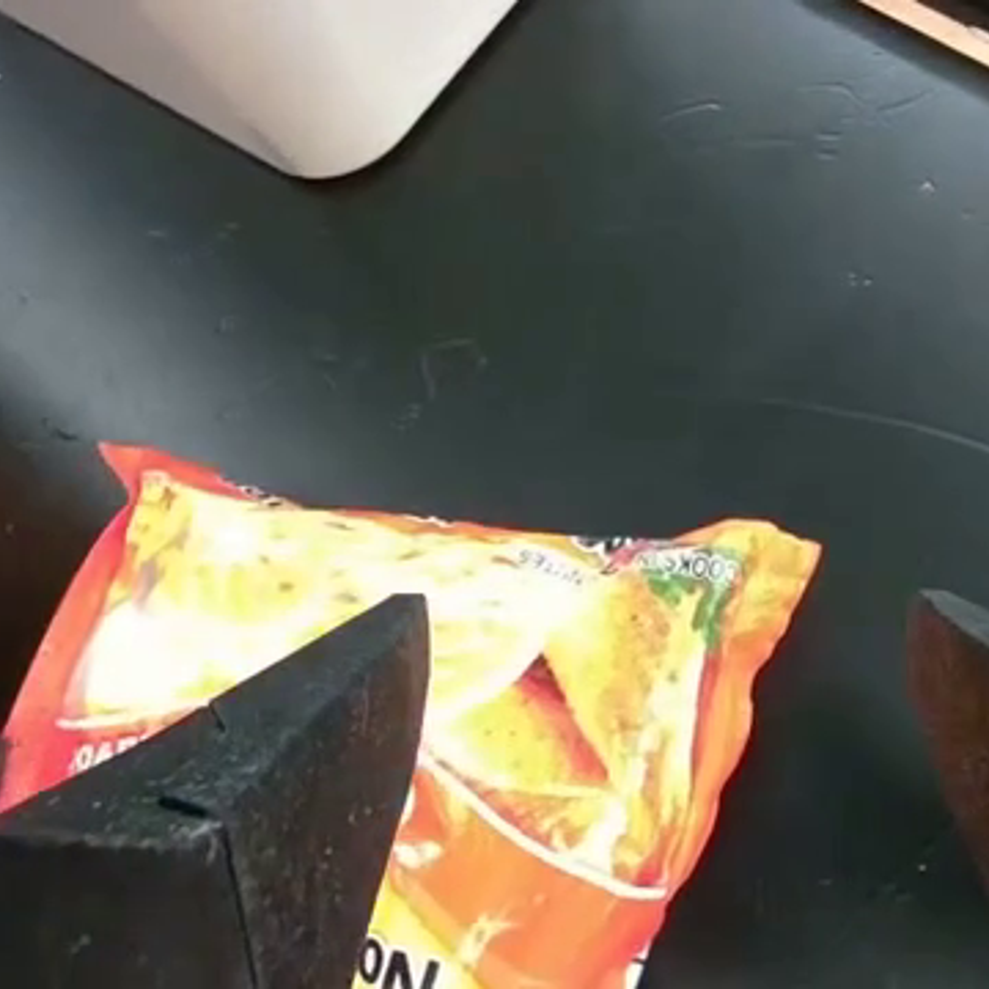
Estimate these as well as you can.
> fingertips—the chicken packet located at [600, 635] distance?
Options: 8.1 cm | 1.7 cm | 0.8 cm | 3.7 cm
3.7 cm
